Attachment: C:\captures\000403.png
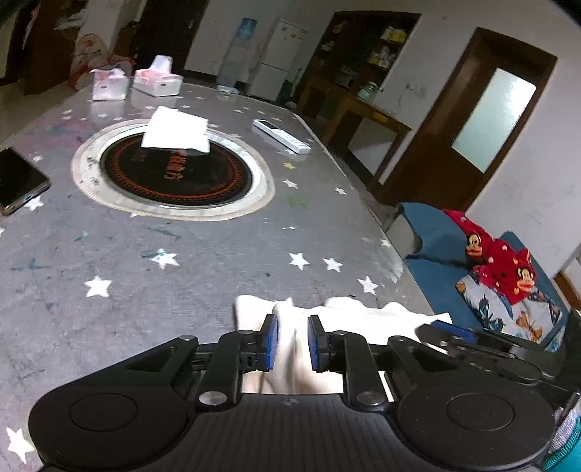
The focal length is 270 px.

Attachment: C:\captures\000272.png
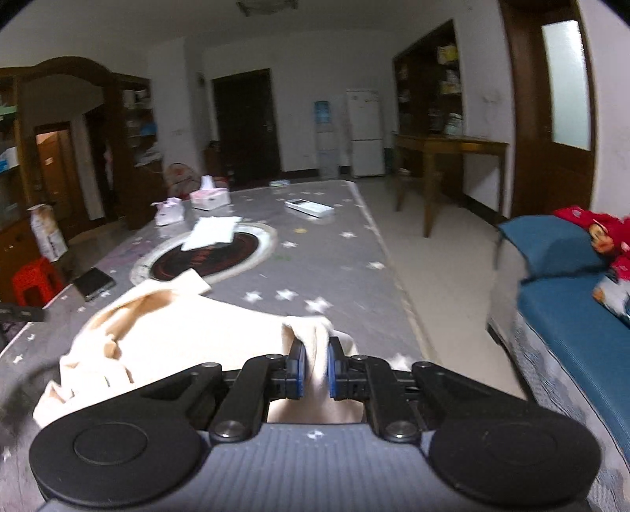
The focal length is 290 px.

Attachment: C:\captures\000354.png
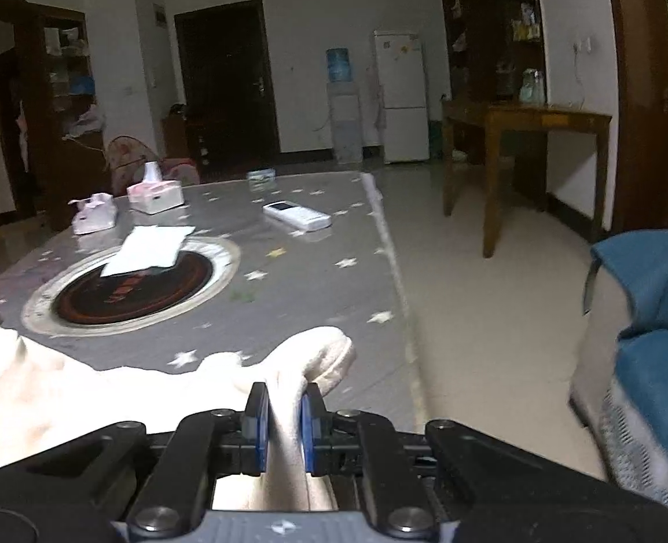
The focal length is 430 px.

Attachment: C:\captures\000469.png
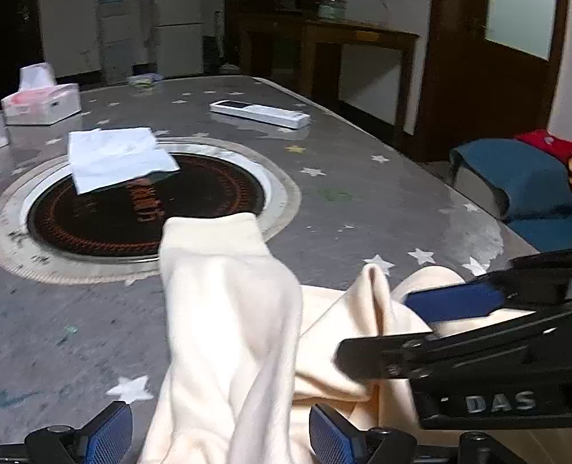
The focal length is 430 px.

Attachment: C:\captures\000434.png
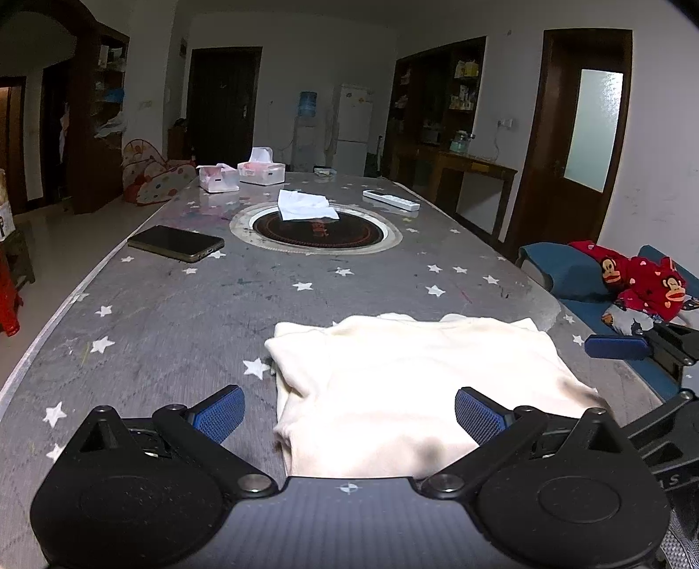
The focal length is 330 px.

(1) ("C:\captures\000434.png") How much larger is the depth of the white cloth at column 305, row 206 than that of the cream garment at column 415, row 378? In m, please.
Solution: 0.457 meters.
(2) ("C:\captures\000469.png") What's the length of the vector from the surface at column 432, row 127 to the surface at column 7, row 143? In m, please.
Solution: 2.295 meters.
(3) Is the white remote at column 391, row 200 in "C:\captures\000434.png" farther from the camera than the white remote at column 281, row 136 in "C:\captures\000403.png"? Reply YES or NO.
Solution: YES.
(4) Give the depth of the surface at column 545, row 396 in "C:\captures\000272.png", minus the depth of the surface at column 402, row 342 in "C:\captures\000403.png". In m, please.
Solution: 0.543 meters.
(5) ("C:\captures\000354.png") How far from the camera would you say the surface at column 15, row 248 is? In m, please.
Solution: 3.097 meters.
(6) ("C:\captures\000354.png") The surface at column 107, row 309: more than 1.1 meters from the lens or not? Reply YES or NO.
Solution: NO.
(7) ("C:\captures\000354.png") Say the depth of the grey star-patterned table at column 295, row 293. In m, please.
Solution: 0.470 meters.
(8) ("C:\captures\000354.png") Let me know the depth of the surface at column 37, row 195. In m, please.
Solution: 3.740 meters.
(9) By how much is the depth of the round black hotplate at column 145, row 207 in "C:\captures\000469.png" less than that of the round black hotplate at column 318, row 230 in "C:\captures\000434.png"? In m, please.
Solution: 0.196 meters.
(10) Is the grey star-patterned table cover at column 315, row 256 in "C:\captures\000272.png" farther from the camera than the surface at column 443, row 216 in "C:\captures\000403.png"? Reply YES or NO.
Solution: NO.
